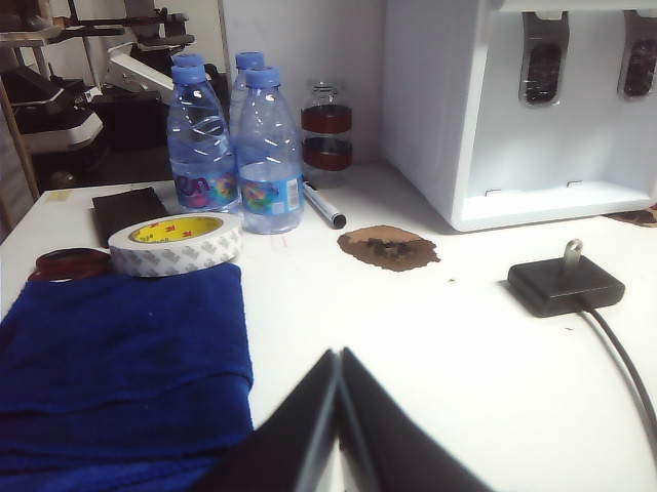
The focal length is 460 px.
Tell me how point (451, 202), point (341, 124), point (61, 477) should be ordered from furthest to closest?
point (341, 124)
point (451, 202)
point (61, 477)

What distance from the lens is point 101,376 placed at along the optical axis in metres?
0.28

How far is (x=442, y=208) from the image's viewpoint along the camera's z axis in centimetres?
46.9

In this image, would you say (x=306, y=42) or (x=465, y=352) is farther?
(x=306, y=42)

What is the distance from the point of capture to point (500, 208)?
49.3 cm

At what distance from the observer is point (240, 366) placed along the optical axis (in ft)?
0.94

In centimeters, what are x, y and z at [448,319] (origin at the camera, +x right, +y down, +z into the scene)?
(8.4, 5.4, 35.2)

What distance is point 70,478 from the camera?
226 mm

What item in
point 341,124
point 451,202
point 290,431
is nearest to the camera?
point 290,431

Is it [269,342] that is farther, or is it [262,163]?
[262,163]

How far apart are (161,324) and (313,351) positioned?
0.11 m

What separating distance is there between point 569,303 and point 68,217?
1.644 feet

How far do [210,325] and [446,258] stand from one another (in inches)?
8.64

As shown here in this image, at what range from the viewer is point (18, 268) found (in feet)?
1.40

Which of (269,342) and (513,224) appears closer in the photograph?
(269,342)

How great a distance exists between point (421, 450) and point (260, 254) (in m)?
0.39

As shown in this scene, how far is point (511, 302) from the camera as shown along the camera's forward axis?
0.37m

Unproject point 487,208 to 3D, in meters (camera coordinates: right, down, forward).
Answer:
(0.157, -0.041, 0.488)

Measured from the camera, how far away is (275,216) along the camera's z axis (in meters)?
0.47

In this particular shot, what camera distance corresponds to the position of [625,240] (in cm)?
47.2

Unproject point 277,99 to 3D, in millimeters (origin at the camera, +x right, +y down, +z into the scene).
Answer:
(-59, -146, 461)

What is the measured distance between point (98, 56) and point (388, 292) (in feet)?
8.76

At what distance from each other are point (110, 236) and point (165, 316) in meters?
0.18
